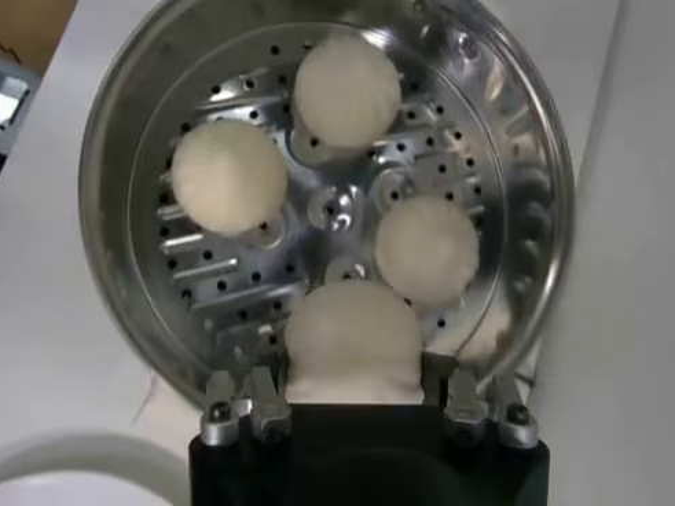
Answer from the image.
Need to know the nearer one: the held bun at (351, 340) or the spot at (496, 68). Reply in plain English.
Looks like the held bun at (351, 340).

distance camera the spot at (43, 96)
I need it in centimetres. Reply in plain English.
I'd estimate 44.3 centimetres.

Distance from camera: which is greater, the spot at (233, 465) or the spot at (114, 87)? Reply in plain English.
The spot at (114, 87) is further.

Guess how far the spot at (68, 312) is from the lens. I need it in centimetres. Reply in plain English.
It's 42.4 centimetres away.

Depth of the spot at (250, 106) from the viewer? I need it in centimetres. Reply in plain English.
I'd estimate 32.7 centimetres.

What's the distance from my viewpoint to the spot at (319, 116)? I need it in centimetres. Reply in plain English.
I'd say 30.6 centimetres.

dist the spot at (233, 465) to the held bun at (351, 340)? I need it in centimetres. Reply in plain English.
About 10.4 centimetres apart.

